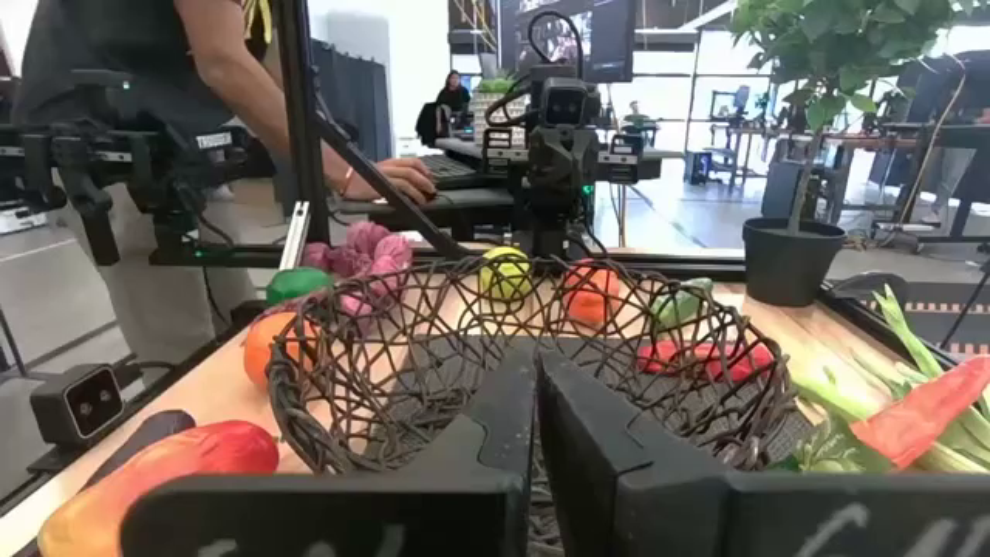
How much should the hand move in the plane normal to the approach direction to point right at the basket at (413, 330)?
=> 8.1 centimetres to the left and 14.5 centimetres down
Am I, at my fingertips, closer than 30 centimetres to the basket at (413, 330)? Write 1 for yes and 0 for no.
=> 0
